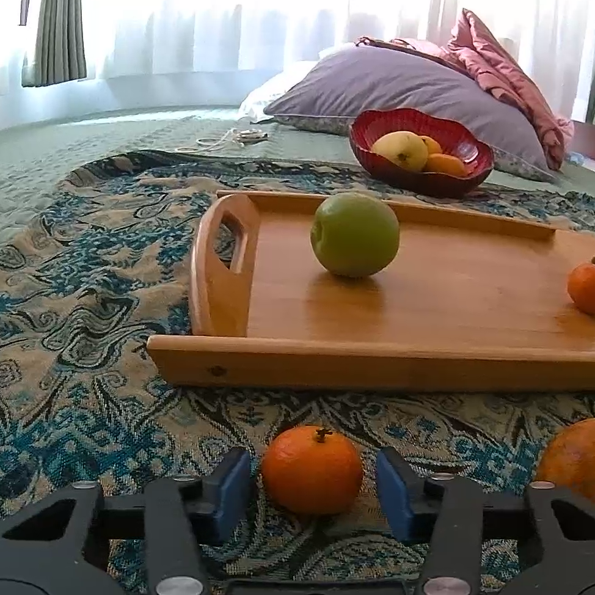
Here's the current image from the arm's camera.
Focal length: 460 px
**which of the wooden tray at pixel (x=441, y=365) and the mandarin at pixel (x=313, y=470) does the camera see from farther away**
the wooden tray

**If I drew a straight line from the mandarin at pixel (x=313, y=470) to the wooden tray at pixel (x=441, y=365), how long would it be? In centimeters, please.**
9.2cm

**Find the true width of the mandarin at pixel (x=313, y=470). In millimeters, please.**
35mm

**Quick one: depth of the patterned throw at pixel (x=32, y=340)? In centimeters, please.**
22.9cm

